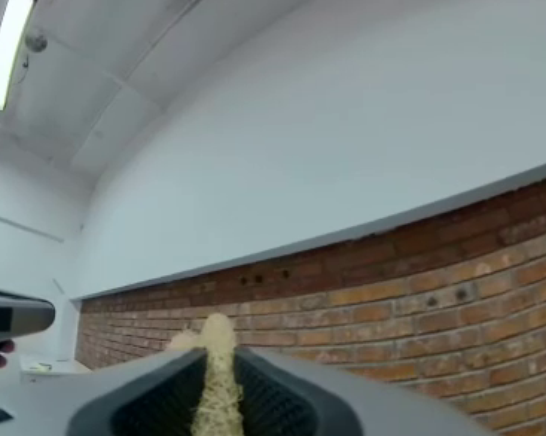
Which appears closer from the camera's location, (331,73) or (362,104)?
(362,104)

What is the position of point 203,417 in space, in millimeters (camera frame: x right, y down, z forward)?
(-28, 94, 79)

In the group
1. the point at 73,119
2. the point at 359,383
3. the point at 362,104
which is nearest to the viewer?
the point at 359,383

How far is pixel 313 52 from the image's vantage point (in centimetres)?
101.4

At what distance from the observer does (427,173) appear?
1.866 ft

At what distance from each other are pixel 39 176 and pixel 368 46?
3.375m

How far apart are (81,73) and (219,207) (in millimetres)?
1936

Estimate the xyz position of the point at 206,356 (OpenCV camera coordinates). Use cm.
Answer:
(-3.1, 6.8, 9.5)

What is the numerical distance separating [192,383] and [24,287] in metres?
2.879

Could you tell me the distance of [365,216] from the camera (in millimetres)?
617

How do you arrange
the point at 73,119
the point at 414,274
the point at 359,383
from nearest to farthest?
the point at 359,383, the point at 414,274, the point at 73,119

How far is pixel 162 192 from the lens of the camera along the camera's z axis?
1.251 metres

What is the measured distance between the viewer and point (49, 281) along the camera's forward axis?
1.637 m

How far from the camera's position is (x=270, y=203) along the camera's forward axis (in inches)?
31.49

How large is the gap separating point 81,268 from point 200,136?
1853mm

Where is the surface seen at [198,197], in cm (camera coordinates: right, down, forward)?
(-35.1, -10.3, 103.1)

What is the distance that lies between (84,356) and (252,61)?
2.778 meters

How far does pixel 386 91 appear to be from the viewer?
0.725m

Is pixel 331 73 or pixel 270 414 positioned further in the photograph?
pixel 331 73

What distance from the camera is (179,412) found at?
0.225 feet

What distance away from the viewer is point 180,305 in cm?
101.8

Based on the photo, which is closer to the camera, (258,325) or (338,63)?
(258,325)

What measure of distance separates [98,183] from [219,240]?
2.564 metres
